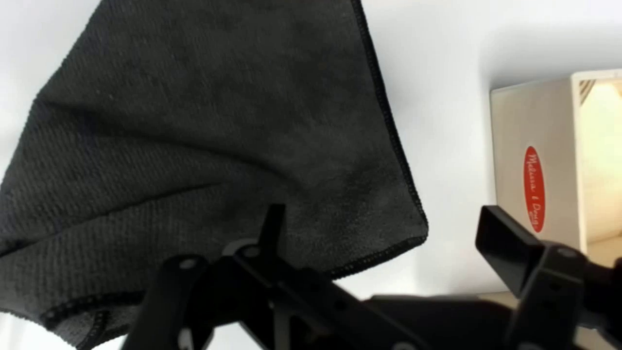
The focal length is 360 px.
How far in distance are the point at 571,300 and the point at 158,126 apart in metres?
0.179

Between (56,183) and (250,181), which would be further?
(250,181)

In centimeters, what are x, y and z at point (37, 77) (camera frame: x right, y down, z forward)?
(-13.4, -4.8, 17.4)

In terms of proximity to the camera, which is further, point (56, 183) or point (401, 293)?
point (401, 293)

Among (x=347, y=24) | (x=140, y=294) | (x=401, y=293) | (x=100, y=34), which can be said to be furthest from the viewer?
(x=401, y=293)

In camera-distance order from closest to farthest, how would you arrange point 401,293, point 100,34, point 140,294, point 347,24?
point 140,294 → point 100,34 → point 347,24 → point 401,293

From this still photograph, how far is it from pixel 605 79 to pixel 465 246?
12.6 cm

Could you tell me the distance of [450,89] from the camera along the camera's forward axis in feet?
0.770

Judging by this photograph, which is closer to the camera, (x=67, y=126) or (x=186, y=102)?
(x=67, y=126)

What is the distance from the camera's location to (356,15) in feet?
0.690

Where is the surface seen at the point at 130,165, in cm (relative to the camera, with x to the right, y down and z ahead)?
(-8.4, -0.5, 16.4)

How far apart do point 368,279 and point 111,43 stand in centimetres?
19.8

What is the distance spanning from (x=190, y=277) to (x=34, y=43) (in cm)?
15.4

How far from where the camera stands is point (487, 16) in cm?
23.7

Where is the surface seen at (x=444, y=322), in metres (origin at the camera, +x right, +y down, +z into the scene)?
(0.032, 0.036, 0.088)

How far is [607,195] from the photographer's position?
0.903 feet

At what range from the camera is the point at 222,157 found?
18.7 cm

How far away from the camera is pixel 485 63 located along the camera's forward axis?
240mm

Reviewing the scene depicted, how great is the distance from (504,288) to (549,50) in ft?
0.565

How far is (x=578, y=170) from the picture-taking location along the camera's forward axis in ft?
0.618

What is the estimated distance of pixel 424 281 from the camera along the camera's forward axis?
9.55 inches

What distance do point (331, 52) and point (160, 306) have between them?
6.52 inches

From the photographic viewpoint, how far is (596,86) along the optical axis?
0.865 feet
